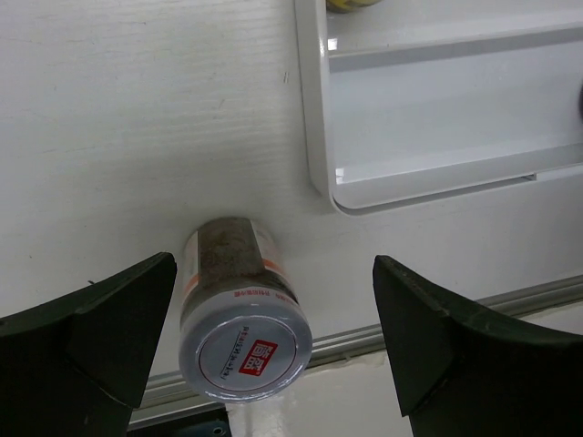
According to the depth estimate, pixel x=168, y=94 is 20cm from the camera.
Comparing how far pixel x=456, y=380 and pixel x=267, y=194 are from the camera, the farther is pixel x=267, y=194.
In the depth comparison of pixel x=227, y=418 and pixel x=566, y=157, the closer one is pixel x=566, y=157.
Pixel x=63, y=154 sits 20cm from the camera.
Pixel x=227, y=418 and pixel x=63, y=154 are 25cm apart.
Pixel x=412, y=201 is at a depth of 21cm.
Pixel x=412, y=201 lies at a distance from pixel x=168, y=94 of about 15cm.
